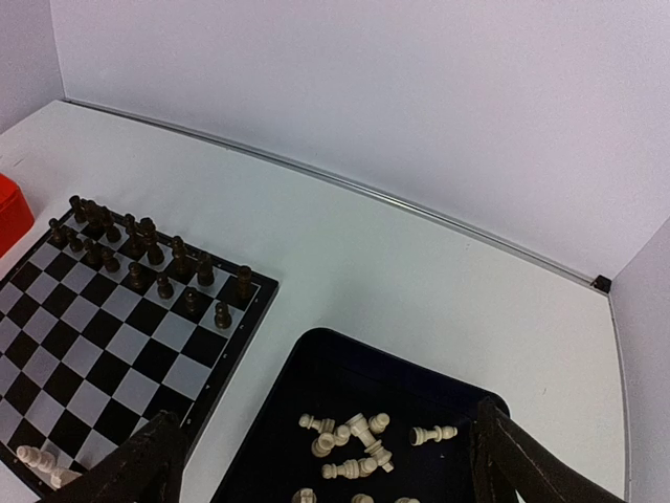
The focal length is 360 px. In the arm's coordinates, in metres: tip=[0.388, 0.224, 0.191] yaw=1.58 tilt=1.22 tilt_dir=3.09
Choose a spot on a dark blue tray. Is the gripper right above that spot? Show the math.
Dark blue tray: pixel (338, 377)
Where the gripper would land: (287, 491)
Offset right in the image ≈ 0.042 m
Offset up in the image ≈ 0.102 m
Image right, in the arm's axes = (cos(yaw), sin(yaw)) = (cos(1.58), sin(1.58)) = (-0.009, 1.000)
Image up, in the arm's axes = (-sin(yaw), cos(yaw)) = (-1.000, -0.009)
Move = offset right × image right + offset up × image up = 0.042 × (-0.009, 1.000) + 0.102 × (-1.000, -0.009) = (-0.102, 0.041) m
Target = tip + move = (0.388, 0.224) + (-0.102, 0.041) = (0.286, 0.265) m
Distance to move = √((-0.102)² + 0.041²) = 0.110 m
Lined up (within 0.02 m)? 0.110 ≥ 0.02, so no
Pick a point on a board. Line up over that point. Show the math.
Board: pixel (98, 353)
Where the gripper would land: (287, 491)
Offset right in the image ≈ -0.171 m
Offset up in the image ≈ 0.093 m
Image right, in the arm's axes = (cos(yaw), sin(yaw)) = (cos(1.58), sin(1.58)) = (-0.009, 1.000)
Image up, in the arm's axes = (-sin(yaw), cos(yaw)) = (-1.000, -0.009)
Move = offset right × image right + offset up × image up = -0.171 × (-0.009, 1.000) + 0.093 × (-1.000, -0.009) = (-0.091, -0.172) m
Target = tip + move = (0.388, 0.224) + (-0.091, -0.172) = (0.297, 0.052) m
Distance to move = √((-0.091)² + (-0.172)²) = 0.195 m
Lined up to begin with (within 0.02 m)? 0.195 ≥ 0.02, so no
